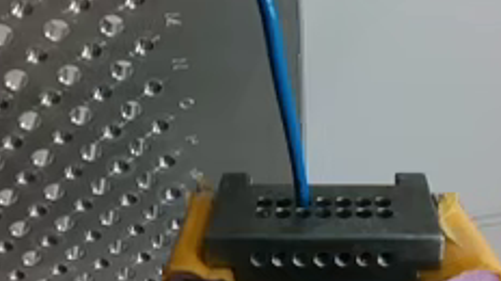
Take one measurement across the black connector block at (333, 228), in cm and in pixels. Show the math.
Actual span ~ 4.0 cm
Endpoints: (208, 228), (439, 228)
Span in pixels = 439 - 208 = 231 px
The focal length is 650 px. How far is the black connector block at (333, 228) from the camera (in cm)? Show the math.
Depth = focal length * actual span / span in pixels = 650 * 4.0 / 231 = 11.3 cm
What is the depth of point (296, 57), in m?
0.271
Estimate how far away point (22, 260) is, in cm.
31.3
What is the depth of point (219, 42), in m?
0.260
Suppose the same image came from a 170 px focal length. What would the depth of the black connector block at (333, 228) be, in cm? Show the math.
Depth = focal length * actual span / span in pixels = 170 * 4.0 / 231 = 2.9 cm
